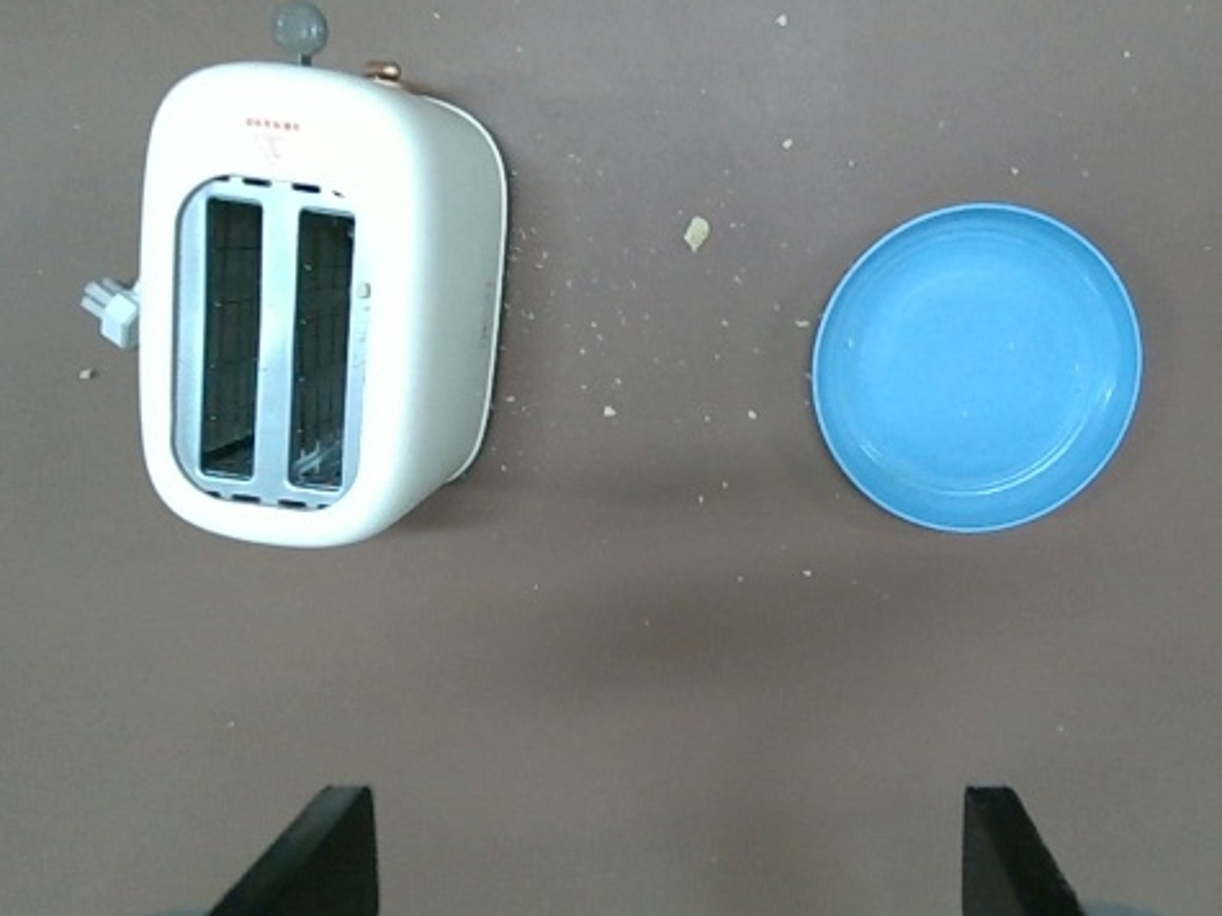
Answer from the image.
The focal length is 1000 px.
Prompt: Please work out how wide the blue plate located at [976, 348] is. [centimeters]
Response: 19.7 centimeters

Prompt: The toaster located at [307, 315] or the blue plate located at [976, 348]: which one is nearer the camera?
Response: the toaster

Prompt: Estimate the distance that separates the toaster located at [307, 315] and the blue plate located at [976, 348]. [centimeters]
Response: 37.9 centimeters

